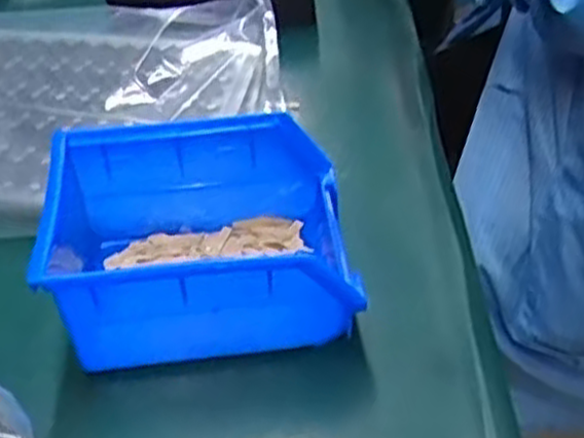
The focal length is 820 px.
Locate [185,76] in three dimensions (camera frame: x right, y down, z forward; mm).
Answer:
(-70, -94, 543)

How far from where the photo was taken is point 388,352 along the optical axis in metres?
0.392

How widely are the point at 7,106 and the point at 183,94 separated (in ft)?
0.360

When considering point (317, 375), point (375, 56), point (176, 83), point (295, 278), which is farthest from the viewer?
point (375, 56)

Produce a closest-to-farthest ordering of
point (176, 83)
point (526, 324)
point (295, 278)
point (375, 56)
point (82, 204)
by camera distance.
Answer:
1. point (295, 278)
2. point (82, 204)
3. point (176, 83)
4. point (375, 56)
5. point (526, 324)

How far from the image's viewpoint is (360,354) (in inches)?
15.35

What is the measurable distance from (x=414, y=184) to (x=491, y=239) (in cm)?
29.4

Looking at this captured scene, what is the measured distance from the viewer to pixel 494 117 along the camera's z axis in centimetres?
76.1

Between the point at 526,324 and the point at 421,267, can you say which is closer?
the point at 421,267

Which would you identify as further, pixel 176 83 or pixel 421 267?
pixel 176 83

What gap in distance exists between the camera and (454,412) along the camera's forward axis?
14.07 inches

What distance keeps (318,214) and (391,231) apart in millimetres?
49

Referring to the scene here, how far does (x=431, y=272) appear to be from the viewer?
41.9 cm

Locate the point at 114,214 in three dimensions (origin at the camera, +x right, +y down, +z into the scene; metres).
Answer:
(-0.093, -0.002, 0.435)

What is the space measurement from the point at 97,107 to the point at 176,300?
216 mm

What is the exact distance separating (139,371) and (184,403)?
2.7cm

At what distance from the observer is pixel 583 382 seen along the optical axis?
2.726 feet

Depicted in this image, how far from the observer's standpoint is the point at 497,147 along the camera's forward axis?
29.17 inches

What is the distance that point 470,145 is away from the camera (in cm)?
75.5

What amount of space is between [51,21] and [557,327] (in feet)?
1.690

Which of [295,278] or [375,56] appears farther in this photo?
[375,56]

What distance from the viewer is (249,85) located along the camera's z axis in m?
0.550

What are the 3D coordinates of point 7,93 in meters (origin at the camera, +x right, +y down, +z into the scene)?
(-0.183, -0.081, 0.535)
